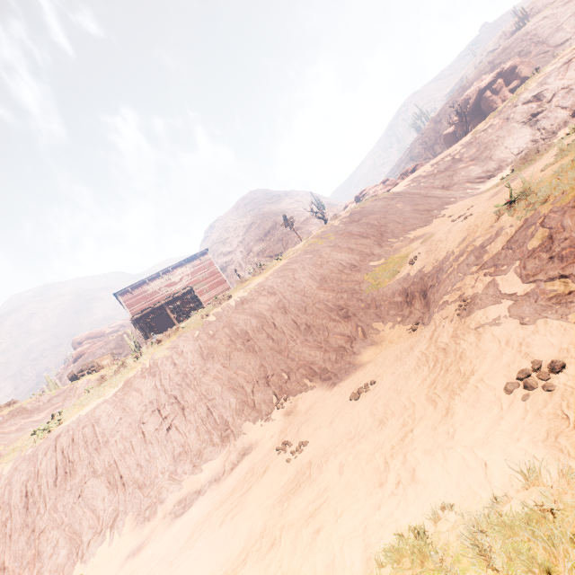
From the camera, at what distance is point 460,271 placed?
7.39 metres

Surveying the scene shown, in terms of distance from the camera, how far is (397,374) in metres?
6.73

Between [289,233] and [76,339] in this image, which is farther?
[76,339]

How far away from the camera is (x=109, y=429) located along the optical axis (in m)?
11.3

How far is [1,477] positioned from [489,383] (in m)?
18.5

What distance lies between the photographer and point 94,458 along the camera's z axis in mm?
10867

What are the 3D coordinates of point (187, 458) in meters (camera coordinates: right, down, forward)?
(-3.65, 6.23, 10.47)

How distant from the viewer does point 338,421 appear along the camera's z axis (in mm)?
6898

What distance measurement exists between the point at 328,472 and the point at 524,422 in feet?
10.5

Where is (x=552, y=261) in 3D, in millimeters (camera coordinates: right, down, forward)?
(4515, -437, 4906)

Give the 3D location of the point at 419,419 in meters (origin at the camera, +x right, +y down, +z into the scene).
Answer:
(2.24, 2.24, 4.89)

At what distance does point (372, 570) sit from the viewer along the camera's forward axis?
305cm

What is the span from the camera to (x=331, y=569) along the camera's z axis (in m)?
3.38

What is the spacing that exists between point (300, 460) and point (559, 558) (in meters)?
4.87

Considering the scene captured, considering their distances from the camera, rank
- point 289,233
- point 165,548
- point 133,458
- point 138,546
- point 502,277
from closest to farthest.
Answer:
point 502,277, point 165,548, point 138,546, point 133,458, point 289,233

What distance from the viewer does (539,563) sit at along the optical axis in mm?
2201

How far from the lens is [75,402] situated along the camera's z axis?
17750mm

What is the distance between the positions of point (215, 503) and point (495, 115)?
34.7m

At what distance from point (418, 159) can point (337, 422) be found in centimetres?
6818

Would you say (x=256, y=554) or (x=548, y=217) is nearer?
(x=256, y=554)

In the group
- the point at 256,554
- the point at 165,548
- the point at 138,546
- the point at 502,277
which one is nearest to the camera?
the point at 256,554

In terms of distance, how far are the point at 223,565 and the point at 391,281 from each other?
1052cm

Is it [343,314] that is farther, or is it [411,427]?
[343,314]
